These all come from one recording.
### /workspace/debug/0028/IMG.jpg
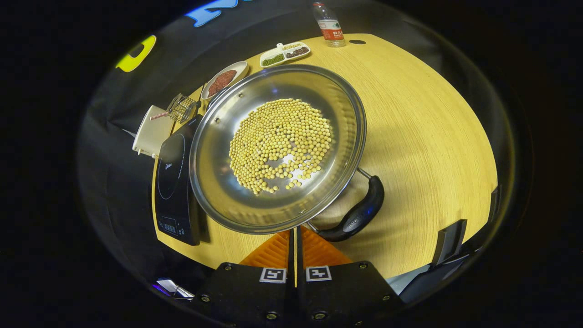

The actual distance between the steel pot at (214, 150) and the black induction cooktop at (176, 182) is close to 15.2 cm.
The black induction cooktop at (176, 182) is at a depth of 25.7 cm.
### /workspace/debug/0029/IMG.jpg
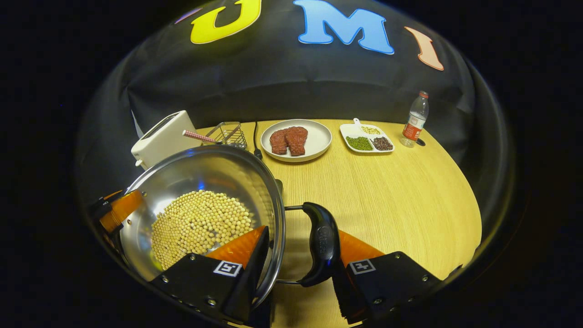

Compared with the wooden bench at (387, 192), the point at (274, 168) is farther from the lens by 8.6 cm.
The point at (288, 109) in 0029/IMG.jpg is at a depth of 48.6 cm.
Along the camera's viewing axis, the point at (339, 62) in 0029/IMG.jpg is 33.2 cm out.
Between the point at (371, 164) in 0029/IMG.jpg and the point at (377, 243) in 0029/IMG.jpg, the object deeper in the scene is the point at (371, 164) in 0029/IMG.jpg.
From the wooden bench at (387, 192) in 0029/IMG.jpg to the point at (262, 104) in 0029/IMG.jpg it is 49.3 cm.
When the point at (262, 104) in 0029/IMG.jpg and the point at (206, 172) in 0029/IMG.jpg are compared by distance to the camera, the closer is the point at (206, 172) in 0029/IMG.jpg.
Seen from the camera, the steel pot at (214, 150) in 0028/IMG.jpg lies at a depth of 23.1 cm.
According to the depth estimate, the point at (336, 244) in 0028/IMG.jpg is 15.7 cm from the camera.
